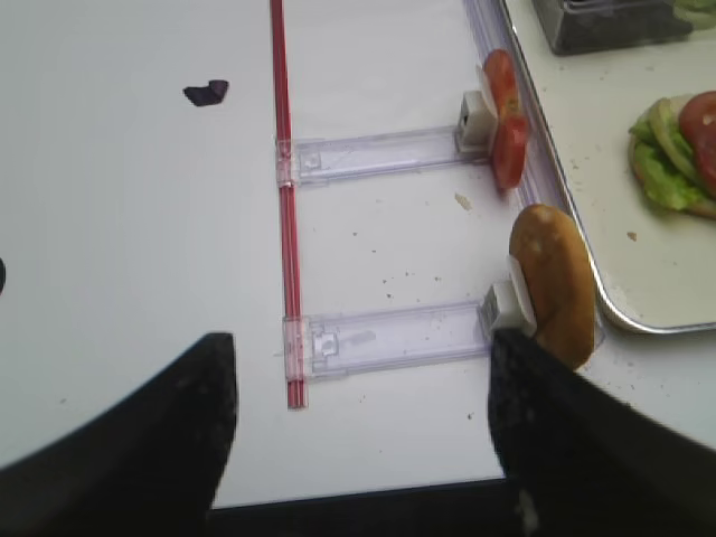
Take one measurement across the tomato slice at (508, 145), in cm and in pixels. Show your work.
True size: about 4.6 cm
Endpoints: (506, 188), (511, 115)
Size in pixels = sqrt((511 - 506)^2 + (188 - 115)^2) = 73 px
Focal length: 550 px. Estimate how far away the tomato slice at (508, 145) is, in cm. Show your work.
Depth = focal length * true size / size in pixels = 550 * 4.6 / 73 = 34.7 cm
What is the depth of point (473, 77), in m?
0.433
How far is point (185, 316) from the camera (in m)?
0.352
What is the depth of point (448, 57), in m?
0.444
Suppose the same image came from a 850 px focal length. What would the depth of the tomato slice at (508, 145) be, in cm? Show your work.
Depth = focal length * true size / size in pixels = 850 * 4.6 / 73 = 53.6 cm
